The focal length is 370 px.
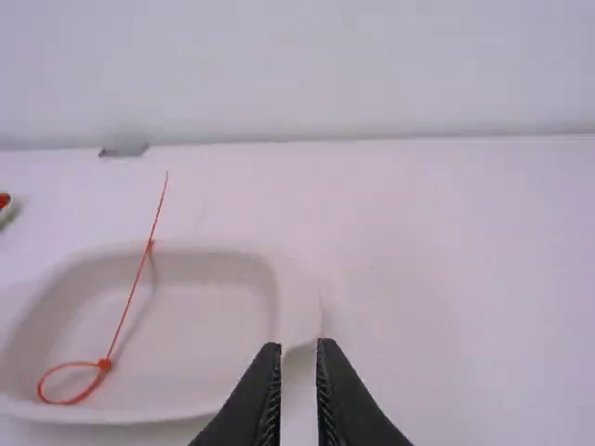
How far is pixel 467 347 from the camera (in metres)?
0.274

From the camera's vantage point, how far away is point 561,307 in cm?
30.2

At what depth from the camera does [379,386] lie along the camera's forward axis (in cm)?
25.1

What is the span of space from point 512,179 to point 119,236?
1.539ft

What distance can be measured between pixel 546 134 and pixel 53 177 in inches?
28.68

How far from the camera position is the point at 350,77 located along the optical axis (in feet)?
1.680

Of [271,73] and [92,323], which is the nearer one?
[92,323]

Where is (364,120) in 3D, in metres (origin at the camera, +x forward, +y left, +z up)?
(0.550, -0.100, 0.162)

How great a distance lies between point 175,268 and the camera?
12.57 inches

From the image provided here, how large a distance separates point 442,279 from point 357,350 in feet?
0.366

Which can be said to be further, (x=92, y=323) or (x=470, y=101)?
(x=470, y=101)

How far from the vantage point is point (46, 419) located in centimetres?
20.1

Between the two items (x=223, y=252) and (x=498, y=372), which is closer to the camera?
(x=498, y=372)

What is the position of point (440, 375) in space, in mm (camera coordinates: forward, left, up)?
(257, -100, -105)

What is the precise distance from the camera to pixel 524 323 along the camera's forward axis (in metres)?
0.289

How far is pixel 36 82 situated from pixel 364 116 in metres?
0.467

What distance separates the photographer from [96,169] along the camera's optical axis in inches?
19.35

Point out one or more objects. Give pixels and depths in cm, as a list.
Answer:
- dish [185, 326]: 29.0 cm
